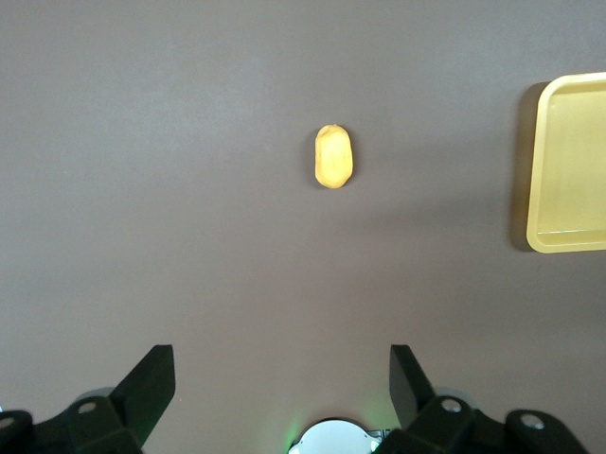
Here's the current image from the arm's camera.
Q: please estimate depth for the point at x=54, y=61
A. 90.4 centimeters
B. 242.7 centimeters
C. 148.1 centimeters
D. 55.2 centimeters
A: D
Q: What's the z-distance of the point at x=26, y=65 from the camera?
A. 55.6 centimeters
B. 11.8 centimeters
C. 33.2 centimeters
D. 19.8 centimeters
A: A
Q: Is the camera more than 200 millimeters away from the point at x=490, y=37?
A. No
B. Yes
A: B
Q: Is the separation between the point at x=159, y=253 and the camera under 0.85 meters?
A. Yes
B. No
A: A
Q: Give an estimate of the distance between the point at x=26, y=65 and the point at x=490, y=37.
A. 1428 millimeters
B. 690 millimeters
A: B
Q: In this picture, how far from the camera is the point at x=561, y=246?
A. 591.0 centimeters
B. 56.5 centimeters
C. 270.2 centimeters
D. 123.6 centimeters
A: B
